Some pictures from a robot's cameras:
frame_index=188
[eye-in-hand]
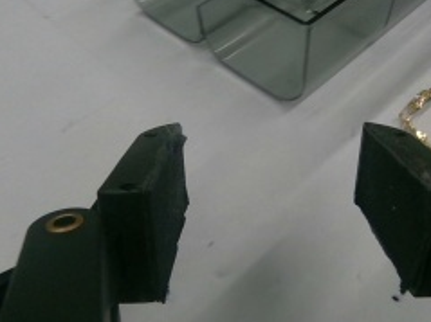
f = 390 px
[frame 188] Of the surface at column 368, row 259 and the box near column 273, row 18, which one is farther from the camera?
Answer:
box near column 273, row 18
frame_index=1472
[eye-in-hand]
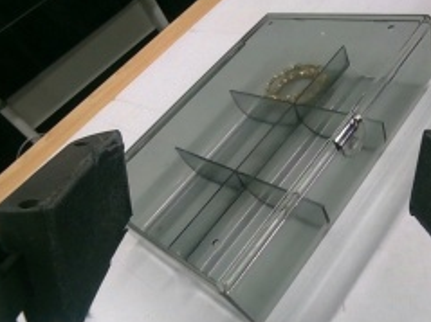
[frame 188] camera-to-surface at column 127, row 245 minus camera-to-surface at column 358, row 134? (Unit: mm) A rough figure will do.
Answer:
-79
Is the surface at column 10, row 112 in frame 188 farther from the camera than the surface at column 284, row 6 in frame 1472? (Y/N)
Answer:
N.
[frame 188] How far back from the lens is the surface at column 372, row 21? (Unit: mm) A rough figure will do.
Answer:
167
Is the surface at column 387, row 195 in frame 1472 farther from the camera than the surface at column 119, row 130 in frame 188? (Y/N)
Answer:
Y.
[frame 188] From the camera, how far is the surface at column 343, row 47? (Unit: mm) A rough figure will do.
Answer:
165
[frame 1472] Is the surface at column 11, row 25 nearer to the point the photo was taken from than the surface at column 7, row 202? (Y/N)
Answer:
N.
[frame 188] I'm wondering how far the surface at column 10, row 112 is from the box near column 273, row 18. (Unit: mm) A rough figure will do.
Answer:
124
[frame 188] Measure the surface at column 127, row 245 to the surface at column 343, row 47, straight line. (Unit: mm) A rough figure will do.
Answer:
130
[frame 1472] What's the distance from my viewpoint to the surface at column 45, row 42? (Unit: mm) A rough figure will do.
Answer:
1590
